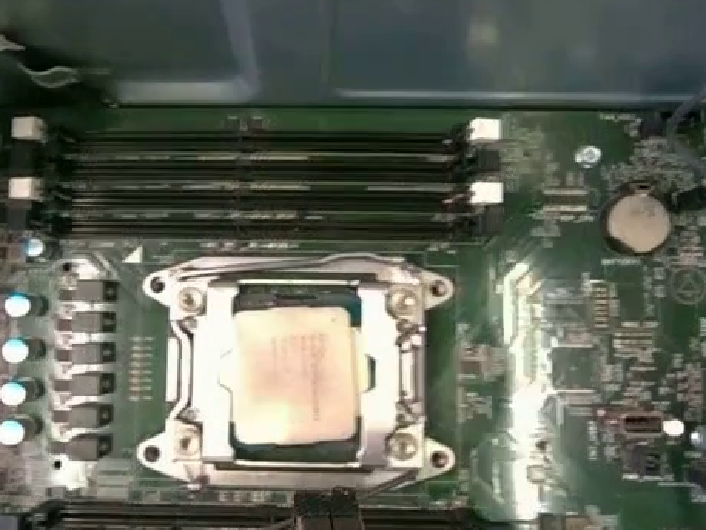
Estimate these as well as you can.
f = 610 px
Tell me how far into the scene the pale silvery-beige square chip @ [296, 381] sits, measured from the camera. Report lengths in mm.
195
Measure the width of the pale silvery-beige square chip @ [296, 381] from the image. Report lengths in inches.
1.5
